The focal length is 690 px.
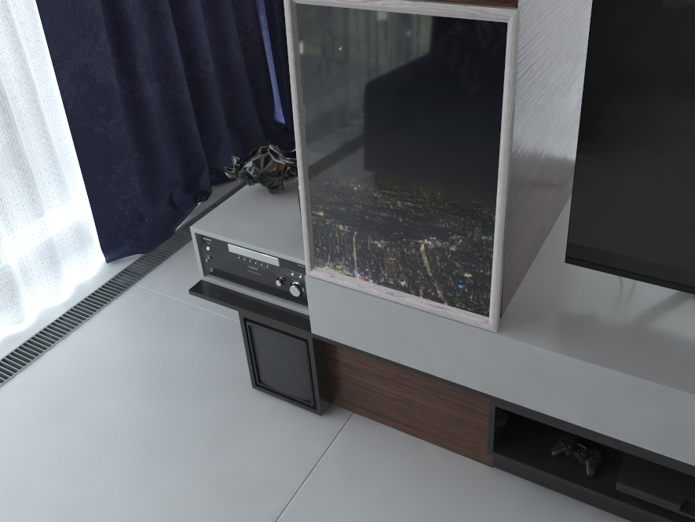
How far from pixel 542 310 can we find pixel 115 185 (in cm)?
177

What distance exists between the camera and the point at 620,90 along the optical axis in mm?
1310

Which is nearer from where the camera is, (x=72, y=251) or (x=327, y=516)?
(x=327, y=516)

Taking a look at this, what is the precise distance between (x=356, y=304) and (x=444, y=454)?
512 millimetres

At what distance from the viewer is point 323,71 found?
56.7 inches

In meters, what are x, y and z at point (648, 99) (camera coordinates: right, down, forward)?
(0.57, -0.31, 1.29)

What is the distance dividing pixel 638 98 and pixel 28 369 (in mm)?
1992

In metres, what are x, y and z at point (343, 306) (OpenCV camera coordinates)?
(-0.01, 0.11, 1.75)

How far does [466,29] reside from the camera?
4.05ft

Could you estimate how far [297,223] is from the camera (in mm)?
1965

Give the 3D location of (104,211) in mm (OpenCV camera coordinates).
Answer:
(-942, -192, 2705)

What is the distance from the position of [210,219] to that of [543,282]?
0.95 meters

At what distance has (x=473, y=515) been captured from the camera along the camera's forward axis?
1.77 metres

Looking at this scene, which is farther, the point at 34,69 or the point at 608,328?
the point at 34,69

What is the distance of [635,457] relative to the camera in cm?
163

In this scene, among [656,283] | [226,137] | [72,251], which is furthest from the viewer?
[226,137]

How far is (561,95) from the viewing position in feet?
5.29

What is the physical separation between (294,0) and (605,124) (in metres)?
0.68

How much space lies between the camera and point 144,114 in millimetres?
2722

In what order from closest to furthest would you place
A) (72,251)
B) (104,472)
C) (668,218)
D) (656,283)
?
(668,218), (656,283), (104,472), (72,251)

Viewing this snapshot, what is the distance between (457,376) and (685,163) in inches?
27.5

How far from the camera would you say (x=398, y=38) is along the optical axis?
4.30ft

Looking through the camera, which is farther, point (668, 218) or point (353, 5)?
point (668, 218)
